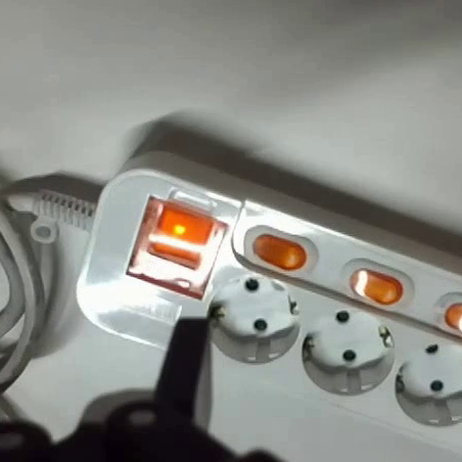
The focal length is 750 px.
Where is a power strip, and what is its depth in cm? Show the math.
Pixel: (365, 321)
Endpoints: (374, 421), (437, 249)
Size in pixels = sqrt((437 - 374)^2 + (421 - 249)^2) = 183 px
Actual size: about 7.7 cm
Distance = focal length * actual size / size in pixels = 750 * 7.7 / 183 = 31.6 cm
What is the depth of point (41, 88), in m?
0.320
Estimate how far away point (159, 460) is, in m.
0.105
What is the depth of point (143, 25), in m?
0.310
